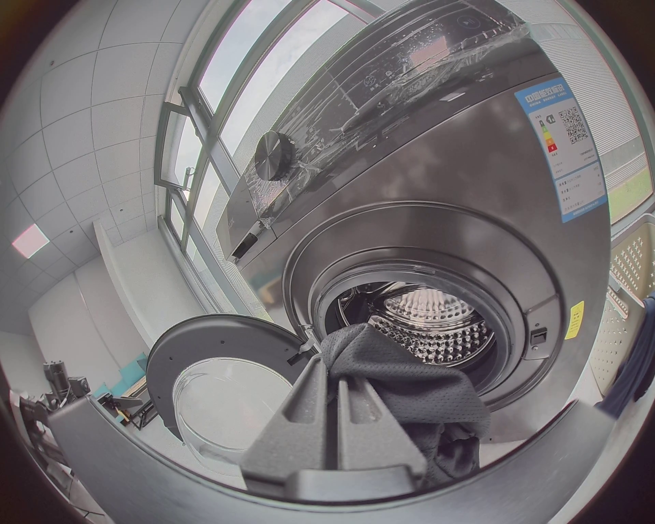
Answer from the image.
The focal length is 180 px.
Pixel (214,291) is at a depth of 117 inches.
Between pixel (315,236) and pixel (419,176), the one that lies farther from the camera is pixel (315,236).
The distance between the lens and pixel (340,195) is 7 inches.
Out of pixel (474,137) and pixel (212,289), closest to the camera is pixel (474,137).
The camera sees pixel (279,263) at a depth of 11 inches.
